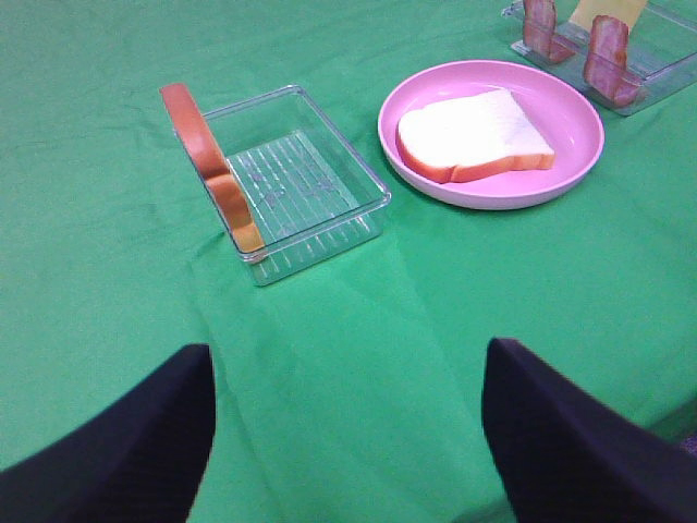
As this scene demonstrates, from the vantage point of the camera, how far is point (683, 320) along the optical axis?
1.327 feet

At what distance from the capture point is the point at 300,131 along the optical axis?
56.9 centimetres

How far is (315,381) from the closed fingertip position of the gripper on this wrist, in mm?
275

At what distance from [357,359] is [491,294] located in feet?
0.393

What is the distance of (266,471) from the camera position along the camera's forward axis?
0.347 meters

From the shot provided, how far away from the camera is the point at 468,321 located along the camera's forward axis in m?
0.411

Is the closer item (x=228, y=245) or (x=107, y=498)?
(x=107, y=498)

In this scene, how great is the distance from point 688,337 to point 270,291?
0.316 m

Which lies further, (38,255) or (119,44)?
(119,44)

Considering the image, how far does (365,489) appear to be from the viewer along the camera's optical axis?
33.7cm

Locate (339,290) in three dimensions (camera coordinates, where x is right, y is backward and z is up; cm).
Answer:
(-0.6, -43.7, -4.3)

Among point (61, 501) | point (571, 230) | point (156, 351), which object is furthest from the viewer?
point (571, 230)

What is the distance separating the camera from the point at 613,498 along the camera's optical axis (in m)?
0.069

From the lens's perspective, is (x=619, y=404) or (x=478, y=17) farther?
(x=478, y=17)

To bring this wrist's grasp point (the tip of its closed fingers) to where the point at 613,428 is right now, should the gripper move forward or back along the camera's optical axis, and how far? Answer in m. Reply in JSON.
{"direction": "back", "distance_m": 0.039}

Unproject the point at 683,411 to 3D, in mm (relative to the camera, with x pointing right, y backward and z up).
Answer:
(232, -374, -120)

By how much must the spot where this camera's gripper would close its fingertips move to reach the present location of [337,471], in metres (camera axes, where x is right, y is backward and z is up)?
(-0.006, -0.224, -0.117)

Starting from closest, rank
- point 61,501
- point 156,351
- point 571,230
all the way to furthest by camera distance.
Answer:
point 61,501
point 156,351
point 571,230

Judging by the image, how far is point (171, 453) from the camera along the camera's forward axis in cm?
9.4

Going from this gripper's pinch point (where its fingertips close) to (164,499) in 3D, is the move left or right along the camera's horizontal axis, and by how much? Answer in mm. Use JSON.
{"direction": "left", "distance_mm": 30}

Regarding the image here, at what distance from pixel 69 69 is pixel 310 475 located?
594 millimetres

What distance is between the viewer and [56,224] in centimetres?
50.2

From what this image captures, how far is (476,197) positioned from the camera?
0.464m

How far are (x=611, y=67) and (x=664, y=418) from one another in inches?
13.69

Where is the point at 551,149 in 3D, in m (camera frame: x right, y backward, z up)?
(0.191, -0.502, 0.081)

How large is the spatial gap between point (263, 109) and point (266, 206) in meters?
0.110

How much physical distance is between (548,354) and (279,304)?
0.206 meters
